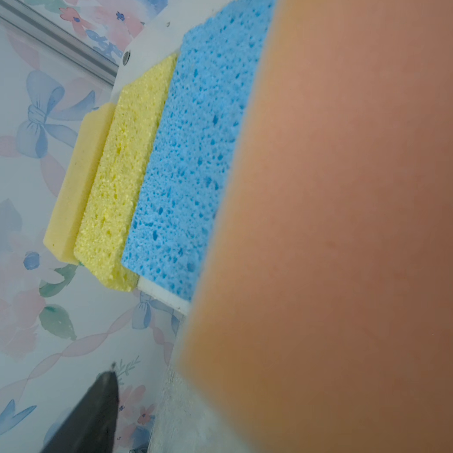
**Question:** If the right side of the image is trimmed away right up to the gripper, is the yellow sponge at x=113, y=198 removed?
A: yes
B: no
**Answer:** B

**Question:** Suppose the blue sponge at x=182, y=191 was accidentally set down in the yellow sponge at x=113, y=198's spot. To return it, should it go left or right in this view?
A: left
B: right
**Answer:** B

